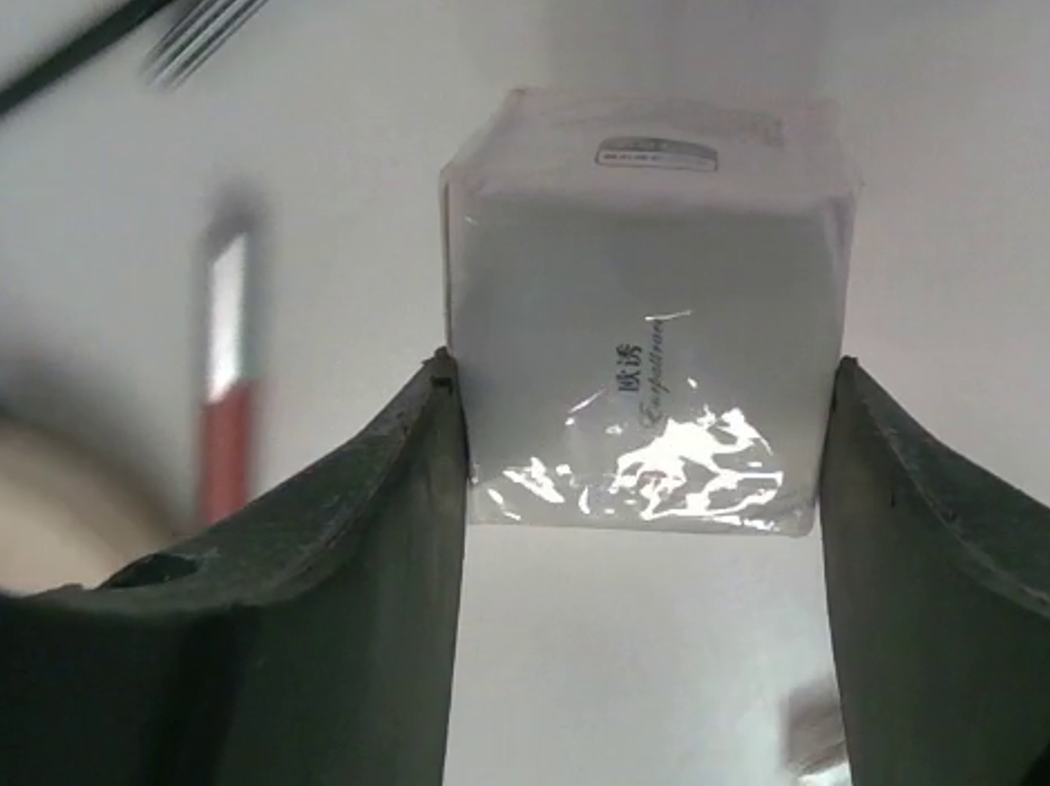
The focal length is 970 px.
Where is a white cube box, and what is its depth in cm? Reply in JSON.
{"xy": [644, 211], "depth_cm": 12.0}
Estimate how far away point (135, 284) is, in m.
0.238
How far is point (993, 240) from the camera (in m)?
0.204
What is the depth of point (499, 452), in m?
0.132
